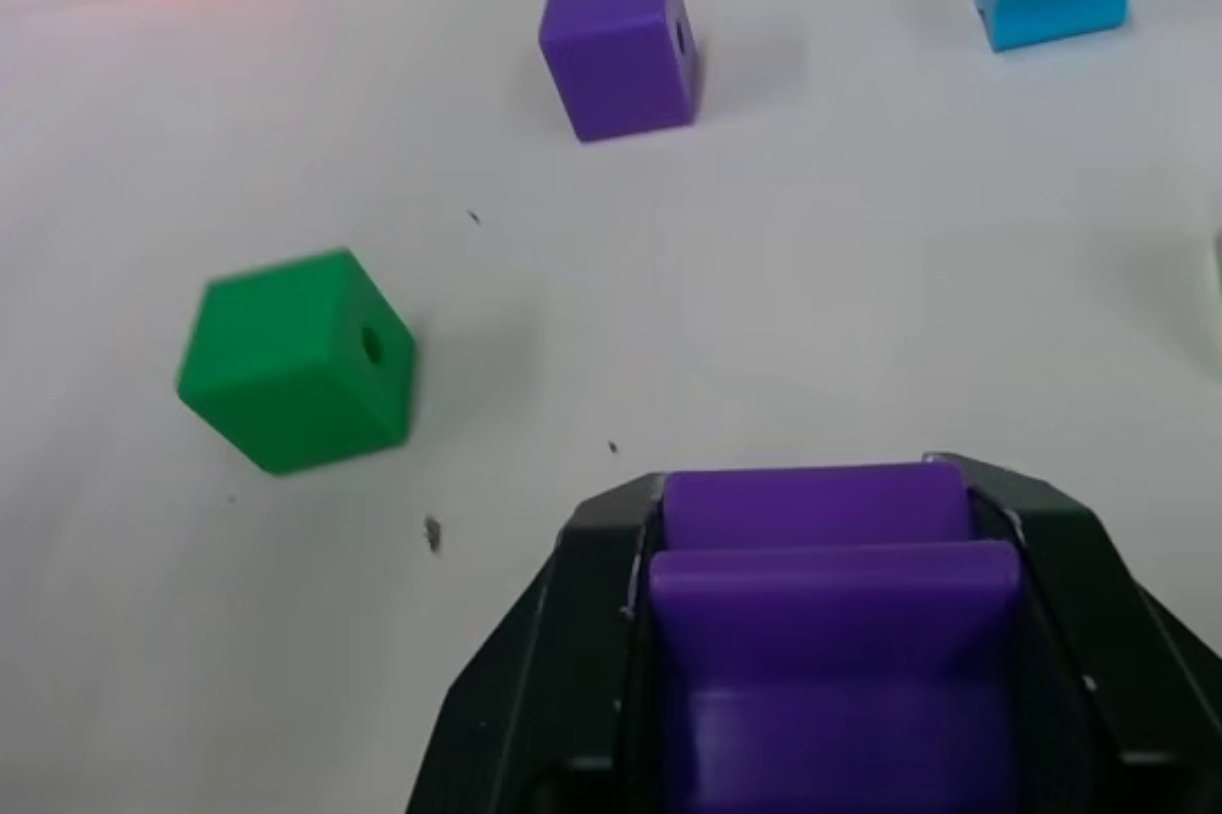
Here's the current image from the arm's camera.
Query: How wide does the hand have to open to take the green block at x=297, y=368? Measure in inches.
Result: 1.7
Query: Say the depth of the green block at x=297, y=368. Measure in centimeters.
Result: 15.1
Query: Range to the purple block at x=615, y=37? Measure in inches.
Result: 7.5
